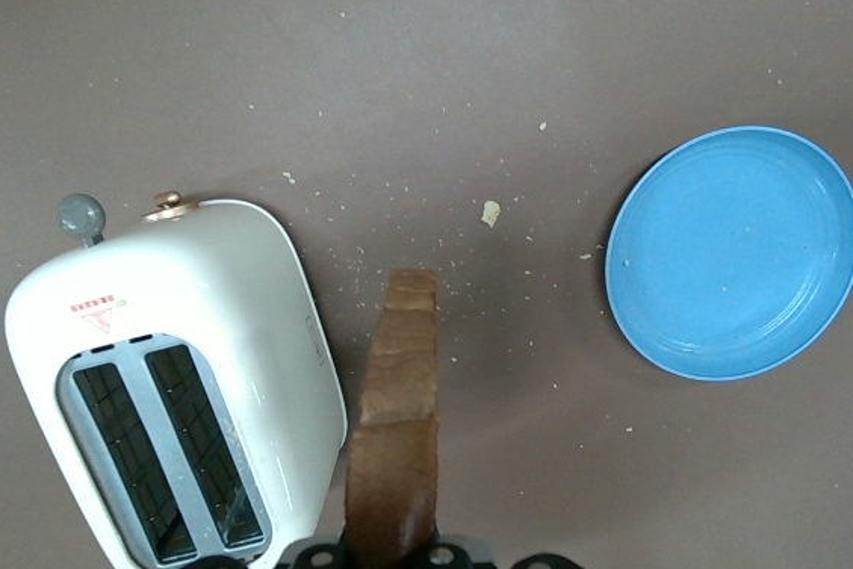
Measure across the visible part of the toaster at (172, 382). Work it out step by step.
Physical size ≈ 18.7 cm
Edges: (41, 427), (322, 333)
Size in pixels = √((322 - 41)² + (427 - 333)²) = 296 px
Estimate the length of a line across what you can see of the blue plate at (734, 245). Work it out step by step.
Physical size ≈ 19.9 cm
Edges: (733, 127), (733, 379)
Size in pixels = 379 - 127 = 252 px
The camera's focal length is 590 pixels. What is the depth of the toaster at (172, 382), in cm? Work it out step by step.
Distance from the camera = focal length · physical size / size in pixels = 590 · 18.7 / 296 = 37.3 cm
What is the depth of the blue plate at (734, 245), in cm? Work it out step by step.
Distance from the camera = focal length · physical size / size in pixels = 590 · 19.9 / 252 = 46.6 cm
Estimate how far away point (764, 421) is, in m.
0.51
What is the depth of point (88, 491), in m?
0.33
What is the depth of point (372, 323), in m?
0.48
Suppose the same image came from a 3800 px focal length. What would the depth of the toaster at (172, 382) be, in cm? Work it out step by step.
Distance from the camera = focal length · physical size / size in pixels = 3800 · 18.7 / 296 = 240.1 cm
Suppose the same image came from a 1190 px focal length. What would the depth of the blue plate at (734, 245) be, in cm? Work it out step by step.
Distance from the camera = focal length · physical size / size in pixels = 1190 · 19.9 / 252 = 94.0 cm
